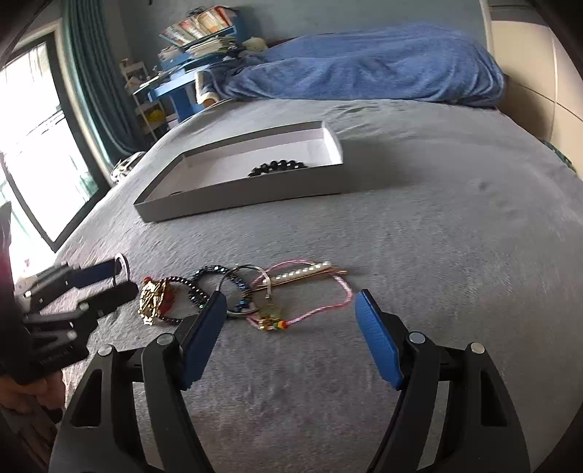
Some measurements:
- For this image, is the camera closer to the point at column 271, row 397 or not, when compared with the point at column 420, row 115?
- Yes.
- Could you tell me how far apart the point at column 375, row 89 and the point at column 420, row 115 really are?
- 32.9 centimeters.
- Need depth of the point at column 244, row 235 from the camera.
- 22.8 centimeters.
